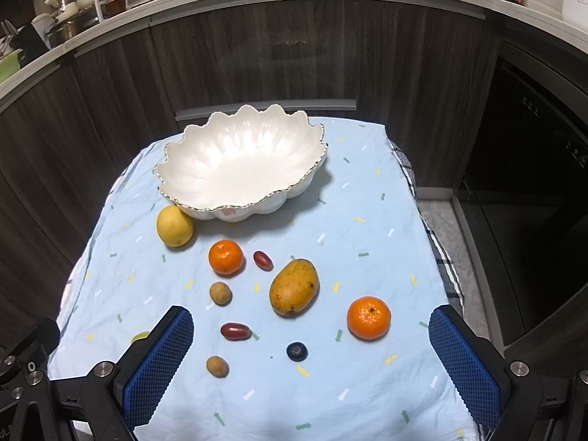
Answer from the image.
Prompt: How far would I have to move to get from the light blue cloth located at (382, 402) to the orange located at (367, 318) in a straight line? Use millimetres.
Response: Approximately 91mm.

Prompt: What distance is the orange located at (367, 318) from the camera at? Use millimetres.
Response: Close to 277mm.

Prompt: How far should the jaws open to grab the orange located at (367, 318)? Use millimetres.
Response: Somewhere near 46mm.

Prompt: Which lies at a shorter distance from the camera: the light blue cloth or the white scalloped bowl?
Response: Should be the light blue cloth.

